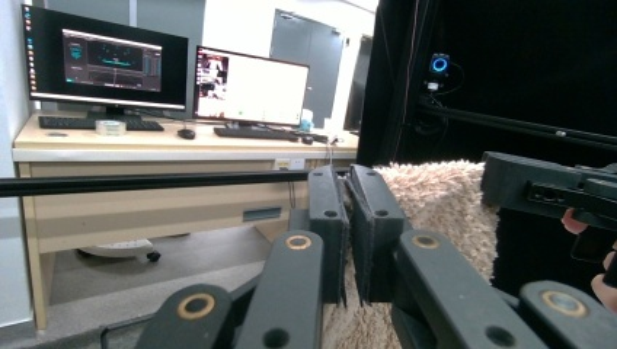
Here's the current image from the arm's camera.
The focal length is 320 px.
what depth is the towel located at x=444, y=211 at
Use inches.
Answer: It's about 6 in away.
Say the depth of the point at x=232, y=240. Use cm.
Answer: Somewhere near 204 cm.
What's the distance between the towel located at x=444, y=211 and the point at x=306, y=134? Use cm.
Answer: Around 173 cm, point to point.
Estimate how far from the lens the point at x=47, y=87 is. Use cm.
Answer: Somewhere near 128 cm.
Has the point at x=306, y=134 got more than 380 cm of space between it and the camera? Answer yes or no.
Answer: No.
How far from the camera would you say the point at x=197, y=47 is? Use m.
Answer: 1.50 m, roughly.
